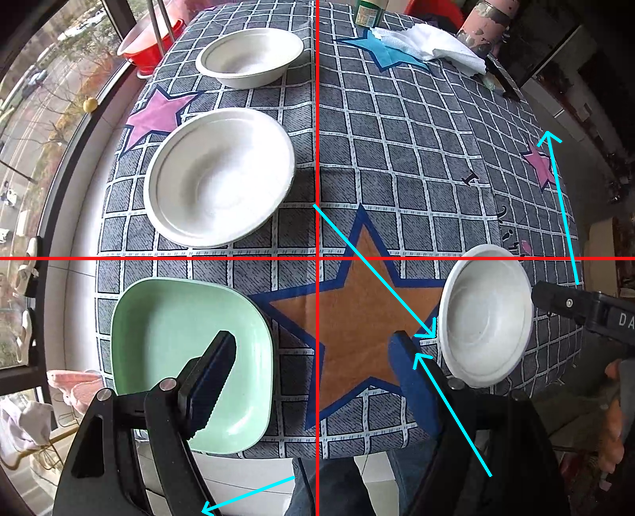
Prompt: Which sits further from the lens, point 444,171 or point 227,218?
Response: Point 444,171

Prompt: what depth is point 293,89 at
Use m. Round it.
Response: 0.22 m

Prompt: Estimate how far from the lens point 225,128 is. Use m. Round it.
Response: 0.17 m

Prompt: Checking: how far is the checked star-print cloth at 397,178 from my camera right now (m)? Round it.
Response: 0.21 m

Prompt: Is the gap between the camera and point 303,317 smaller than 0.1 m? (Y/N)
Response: N

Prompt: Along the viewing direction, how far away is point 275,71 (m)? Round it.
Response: 0.19 m

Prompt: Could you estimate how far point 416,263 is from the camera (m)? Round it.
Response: 0.21 m

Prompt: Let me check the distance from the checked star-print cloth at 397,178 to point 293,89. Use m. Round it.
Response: 0.15 m

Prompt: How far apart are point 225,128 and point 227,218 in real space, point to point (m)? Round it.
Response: 0.08 m

